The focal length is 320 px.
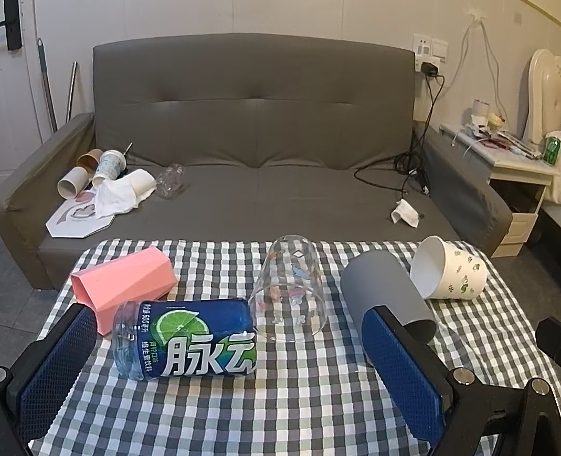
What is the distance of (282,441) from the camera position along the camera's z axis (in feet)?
0.72

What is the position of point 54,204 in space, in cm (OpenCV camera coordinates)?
(-66.7, -6.6, 79.1)

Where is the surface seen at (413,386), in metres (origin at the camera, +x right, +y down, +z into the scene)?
(0.039, 0.044, 0.078)

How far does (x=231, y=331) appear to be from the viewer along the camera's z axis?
0.23 metres

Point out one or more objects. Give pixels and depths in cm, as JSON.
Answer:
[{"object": "checked tabletop", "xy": [241, 444], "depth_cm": 21.3}]

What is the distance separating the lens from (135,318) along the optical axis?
223 millimetres

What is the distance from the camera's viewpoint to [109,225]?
0.75 m

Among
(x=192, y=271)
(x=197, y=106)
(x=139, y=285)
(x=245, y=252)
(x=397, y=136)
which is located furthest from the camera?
(x=397, y=136)

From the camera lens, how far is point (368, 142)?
110.0cm

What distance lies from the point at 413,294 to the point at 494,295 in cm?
19.9

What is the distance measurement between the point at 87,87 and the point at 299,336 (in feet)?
4.01

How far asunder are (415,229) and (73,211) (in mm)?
973

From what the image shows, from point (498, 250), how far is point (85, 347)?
5.081 feet

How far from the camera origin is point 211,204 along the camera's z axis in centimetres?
87.6

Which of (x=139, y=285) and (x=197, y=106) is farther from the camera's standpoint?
(x=197, y=106)

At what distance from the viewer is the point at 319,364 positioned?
28.5 cm

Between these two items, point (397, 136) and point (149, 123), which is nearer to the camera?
point (149, 123)

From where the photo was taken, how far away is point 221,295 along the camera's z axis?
1.137ft
